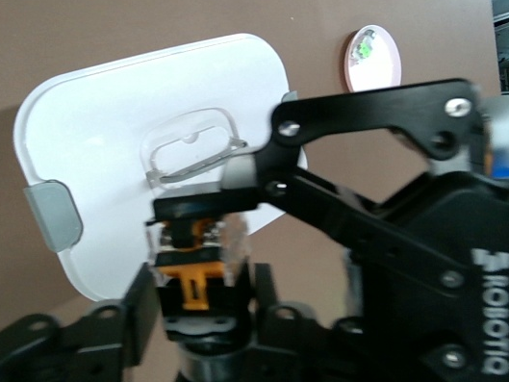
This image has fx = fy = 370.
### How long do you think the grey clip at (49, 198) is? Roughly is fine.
~6 centimeters

